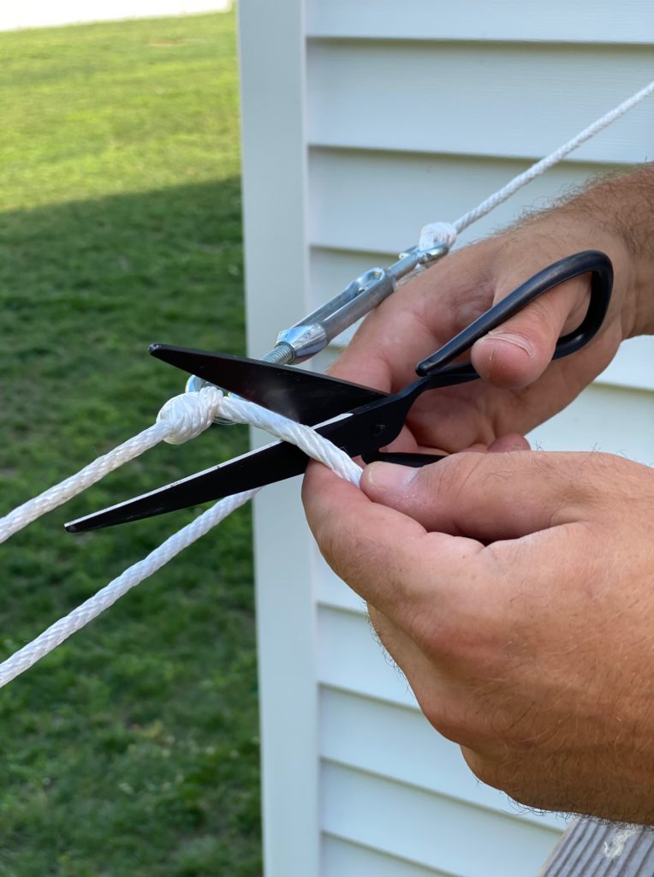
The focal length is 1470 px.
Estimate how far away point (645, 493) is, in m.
0.437
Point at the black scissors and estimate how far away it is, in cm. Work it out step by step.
Position in the image: (341, 399)
Edge pixels: (66, 526), (609, 285)
Span in pixels = √((609 - 66)² + (526 - 285)²) = 594 px
Actual span ≈ 20.3 cm
Distance = focal length · actual span / span in pixels = 1470 · 20.3 / 594 = 50.2 cm
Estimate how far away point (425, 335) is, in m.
0.573
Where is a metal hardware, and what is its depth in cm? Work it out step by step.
Position in the image: (339, 313)
Edge pixels: (187, 391), (444, 244)
Span in pixels = √((444 - 187)² + (391 - 244)²) = 296 px
Actual span ≈ 10.9 cm
Distance = focal length · actual span / span in pixels = 1470 · 10.9 / 296 = 54.1 cm
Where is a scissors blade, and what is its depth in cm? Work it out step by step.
Position in the image: (255, 468)
Edge pixels: (68, 531), (402, 414)
Span in pixels = √((402 - 68)² + (531 - 414)²) = 354 px
Actual span ≈ 11.6 cm
Distance = focal length · actual span / span in pixels = 1470 · 11.6 / 354 = 48.2 cm
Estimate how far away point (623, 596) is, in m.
0.420
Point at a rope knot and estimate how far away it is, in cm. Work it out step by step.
Position in the image: (190, 414)
Edge pixels: (164, 438), (221, 393)
Span in pixels = √((221 - 164)² + (438 - 393)²) = 73 px
Actual span ≈ 2.3 cm
Distance = focal length · actual span / span in pixels = 1470 · 2.3 / 73 = 46.3 cm
